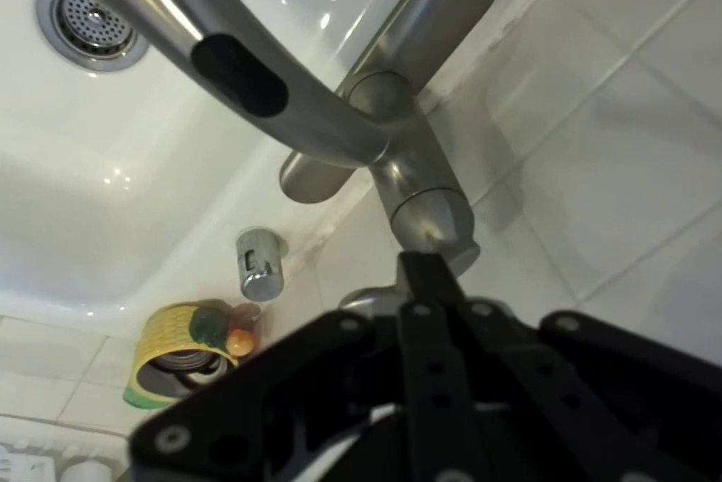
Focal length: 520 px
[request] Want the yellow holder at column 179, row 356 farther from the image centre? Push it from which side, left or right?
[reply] right
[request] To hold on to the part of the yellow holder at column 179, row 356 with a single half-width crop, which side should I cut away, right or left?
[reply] right
